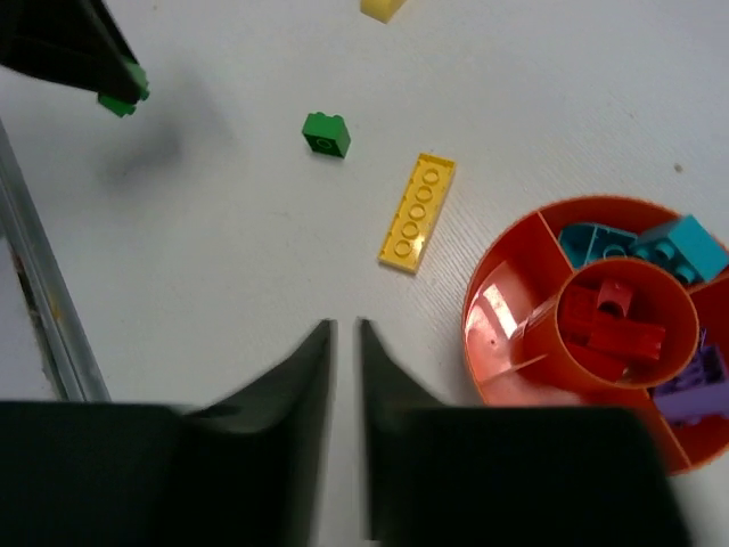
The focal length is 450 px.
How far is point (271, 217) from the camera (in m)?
0.39
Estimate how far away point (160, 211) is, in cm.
41.1
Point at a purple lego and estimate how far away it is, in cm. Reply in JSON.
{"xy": [697, 393], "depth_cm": 20.2}
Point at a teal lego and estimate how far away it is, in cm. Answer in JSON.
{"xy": [677, 245], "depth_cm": 22.6}
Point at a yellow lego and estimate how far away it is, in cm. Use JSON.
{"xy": [414, 222], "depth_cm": 35.1}
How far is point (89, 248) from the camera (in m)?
0.41
